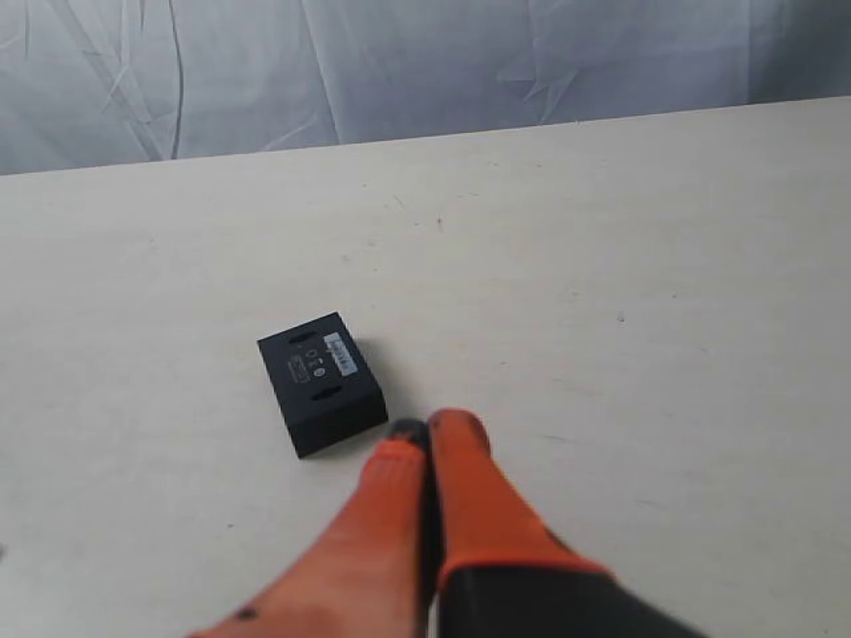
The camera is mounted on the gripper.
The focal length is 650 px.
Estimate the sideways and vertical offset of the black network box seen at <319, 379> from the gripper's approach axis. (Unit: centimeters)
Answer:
You'd move 5.7cm left and 10.1cm down.
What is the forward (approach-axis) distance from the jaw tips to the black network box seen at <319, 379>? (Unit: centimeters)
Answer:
22.7cm.
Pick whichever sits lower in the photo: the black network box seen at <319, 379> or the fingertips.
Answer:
The fingertips are lower in the photo.
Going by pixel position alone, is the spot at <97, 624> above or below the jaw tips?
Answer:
The spot at <97, 624> appears below the jaw tips in the image.
